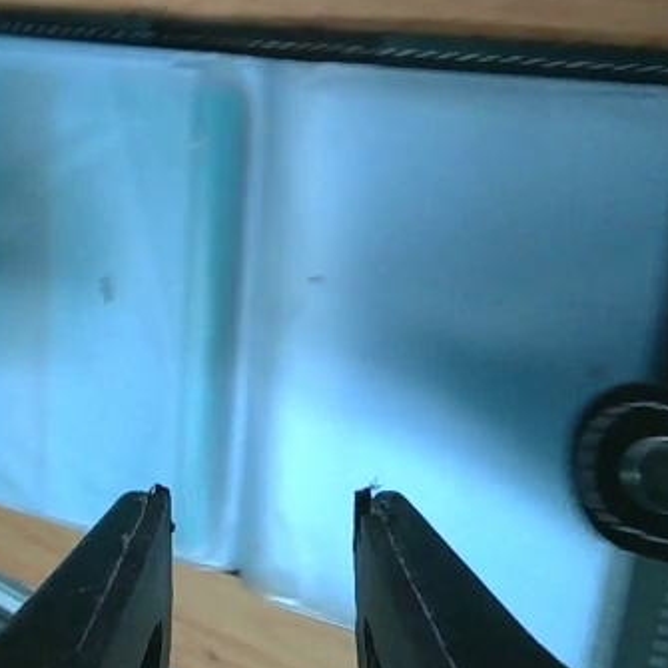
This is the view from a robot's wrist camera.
In this camera frame, the fingers aim at the card holder at <270, 272> once they move up.
The remaining forward travel before the fingers are even with the card holder at <270, 272> is 4 cm.
